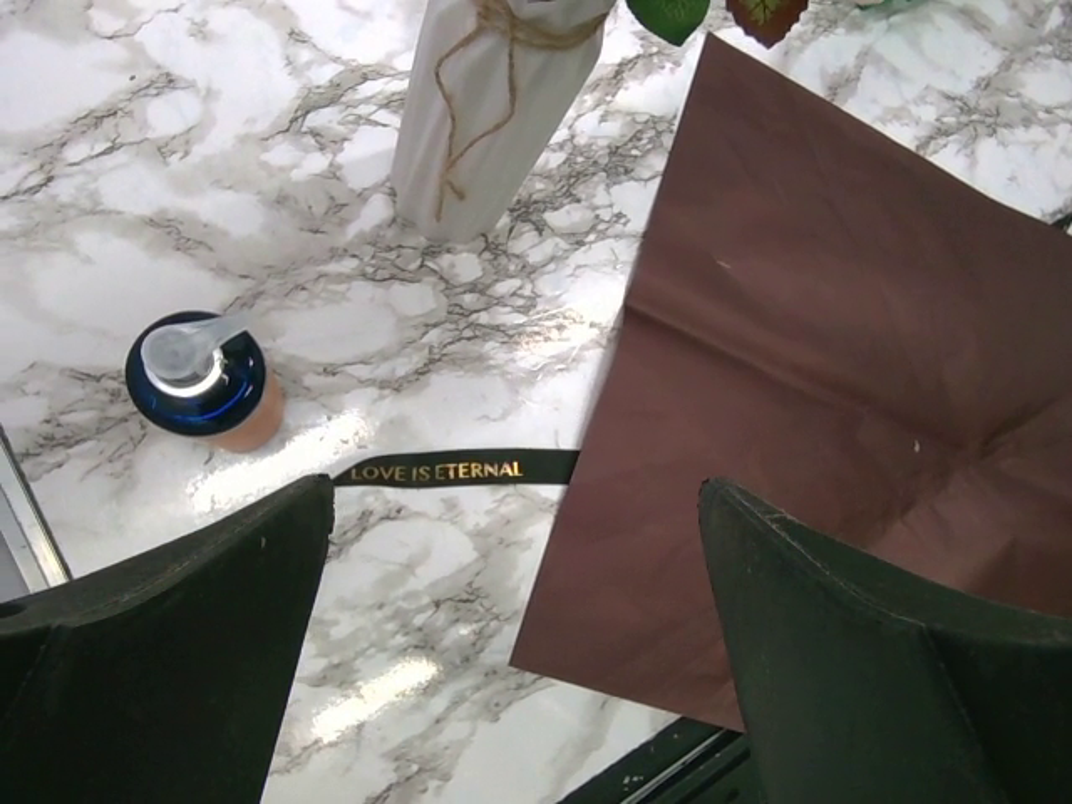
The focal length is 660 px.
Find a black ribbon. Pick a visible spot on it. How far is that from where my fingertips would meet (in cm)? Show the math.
Where the fingertips would meet: at (512, 492), depth ~ 14.9 cm
Black ribbon: at (456, 468), depth ~ 44.4 cm
Forward = object depth - fingertip depth = 44.4 - 14.9 = 29.5 cm
Right of the fingertips ~ -5.0 cm
Down from the fingertips ~ 2.1 cm
Distance = sqrt(forward**2 + right**2 + down**2) = sqrt(29.5**2 + (-5.0)**2 + 2.1**2) = 30.0 cm
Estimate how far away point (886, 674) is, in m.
0.071
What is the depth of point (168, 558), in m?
0.096
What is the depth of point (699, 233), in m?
0.525
